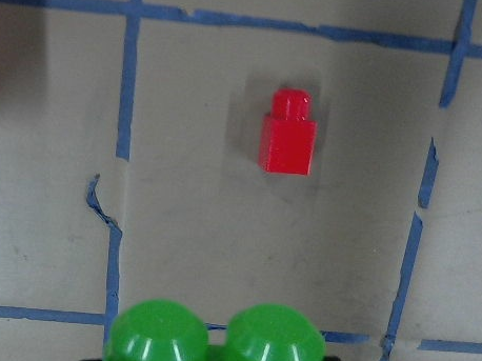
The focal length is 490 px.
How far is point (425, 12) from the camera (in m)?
0.345
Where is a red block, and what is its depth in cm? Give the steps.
Pixel: (289, 131)
Edge pixels: (284, 172), (293, 90)
Size in pixels = √((293 - 284)² + (172 - 90)²) = 82 px
Actual size ≈ 5.7 cm
Depth = focal length · actual size / size in pixels = 490 · 5.7 / 82 = 34.1 cm
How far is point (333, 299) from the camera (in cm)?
40.5
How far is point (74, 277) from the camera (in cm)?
39.2
